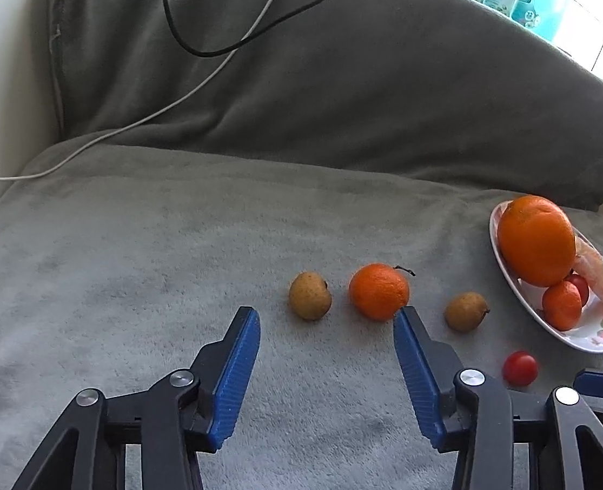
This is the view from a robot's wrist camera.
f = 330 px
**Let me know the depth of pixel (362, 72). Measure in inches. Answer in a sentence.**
The estimated depth of pixel (362, 72) from the camera is 10.7 in.

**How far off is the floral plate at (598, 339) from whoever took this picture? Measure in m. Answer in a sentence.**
The camera sees the floral plate at (598, 339) at a depth of 0.186 m.

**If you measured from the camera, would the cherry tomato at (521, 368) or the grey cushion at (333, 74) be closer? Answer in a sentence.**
Between the cherry tomato at (521, 368) and the grey cushion at (333, 74), the one closer to the camera is the cherry tomato.

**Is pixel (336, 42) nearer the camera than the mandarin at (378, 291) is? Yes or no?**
No.

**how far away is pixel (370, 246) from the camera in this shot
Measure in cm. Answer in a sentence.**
Pixel (370, 246) is at a depth of 24.5 cm.

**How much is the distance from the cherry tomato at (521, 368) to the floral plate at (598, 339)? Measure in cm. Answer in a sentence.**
The cherry tomato at (521, 368) and the floral plate at (598, 339) are 10.5 cm apart.

